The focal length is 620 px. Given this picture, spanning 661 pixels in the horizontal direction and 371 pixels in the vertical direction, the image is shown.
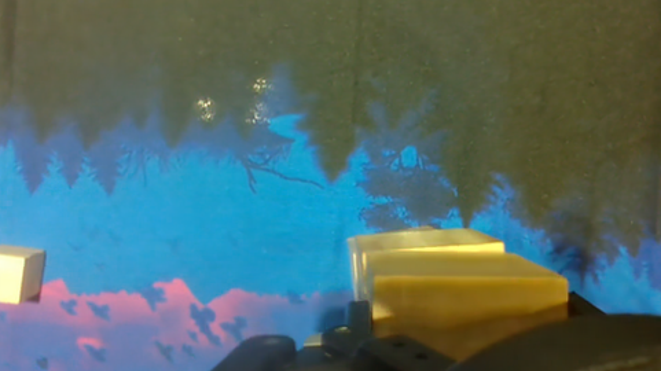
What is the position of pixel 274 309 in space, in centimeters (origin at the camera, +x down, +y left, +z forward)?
(8.4, 3.8, 42.4)

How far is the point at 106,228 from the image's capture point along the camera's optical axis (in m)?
0.419

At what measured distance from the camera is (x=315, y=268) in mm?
425

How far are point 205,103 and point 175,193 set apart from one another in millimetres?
63

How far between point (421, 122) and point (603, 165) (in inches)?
5.25

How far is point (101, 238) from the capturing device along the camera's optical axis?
0.419m

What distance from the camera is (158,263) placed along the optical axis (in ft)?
1.380

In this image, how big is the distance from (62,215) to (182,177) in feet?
0.262

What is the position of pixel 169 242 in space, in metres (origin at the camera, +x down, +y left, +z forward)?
(0.038, 0.107, 0.421)

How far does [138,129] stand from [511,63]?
0.848 ft

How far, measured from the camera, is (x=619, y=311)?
434 mm

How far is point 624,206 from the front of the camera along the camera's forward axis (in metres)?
0.432

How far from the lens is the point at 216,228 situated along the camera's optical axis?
16.61 inches

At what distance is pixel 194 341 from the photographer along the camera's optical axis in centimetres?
42.2

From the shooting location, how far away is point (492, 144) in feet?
1.402

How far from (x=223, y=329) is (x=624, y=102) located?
12.55 inches

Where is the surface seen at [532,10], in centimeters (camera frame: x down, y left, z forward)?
(-12.2, -14.1, 42.6)

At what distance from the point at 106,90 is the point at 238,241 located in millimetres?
132
